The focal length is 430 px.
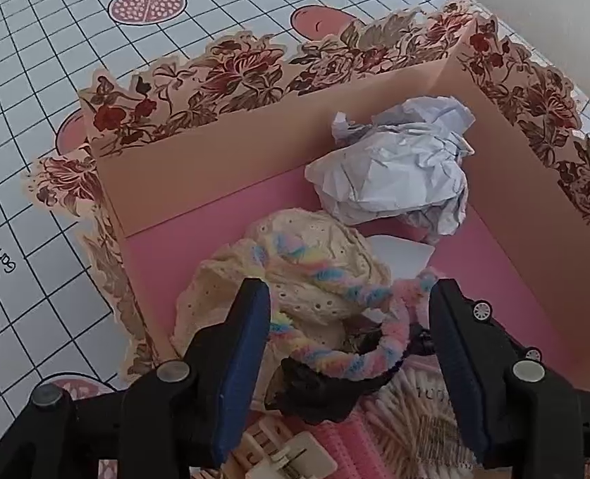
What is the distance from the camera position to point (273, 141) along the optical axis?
0.23 meters

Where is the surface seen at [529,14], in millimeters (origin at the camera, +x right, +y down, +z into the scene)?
(288, -274, 424)

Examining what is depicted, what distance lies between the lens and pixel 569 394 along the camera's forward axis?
0.07 metres

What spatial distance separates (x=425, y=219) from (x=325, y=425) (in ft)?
0.40

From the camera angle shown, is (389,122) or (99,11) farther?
(99,11)

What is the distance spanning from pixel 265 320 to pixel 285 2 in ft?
1.11

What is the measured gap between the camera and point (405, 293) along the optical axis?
0.541ft

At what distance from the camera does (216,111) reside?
0.19m

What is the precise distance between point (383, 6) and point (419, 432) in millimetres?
375

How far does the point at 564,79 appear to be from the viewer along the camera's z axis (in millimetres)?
186

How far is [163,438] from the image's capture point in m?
0.07

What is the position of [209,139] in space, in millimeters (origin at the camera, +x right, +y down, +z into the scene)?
(-42, -48, 204)

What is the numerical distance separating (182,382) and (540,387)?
6.7 cm

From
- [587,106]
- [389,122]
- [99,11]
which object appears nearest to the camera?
[389,122]

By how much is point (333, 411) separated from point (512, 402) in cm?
9.9

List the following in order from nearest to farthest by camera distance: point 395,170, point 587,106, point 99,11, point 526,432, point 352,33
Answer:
1. point 526,432
2. point 352,33
3. point 395,170
4. point 99,11
5. point 587,106

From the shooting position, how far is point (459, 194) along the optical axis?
0.695 ft

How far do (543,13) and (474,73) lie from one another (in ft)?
1.01

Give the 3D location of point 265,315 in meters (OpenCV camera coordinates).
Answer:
(-0.008, 0.020, 0.110)

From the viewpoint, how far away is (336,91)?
219 mm

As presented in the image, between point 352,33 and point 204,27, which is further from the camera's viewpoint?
point 204,27

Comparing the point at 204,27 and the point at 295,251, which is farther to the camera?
the point at 204,27

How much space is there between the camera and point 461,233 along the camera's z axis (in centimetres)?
28.1
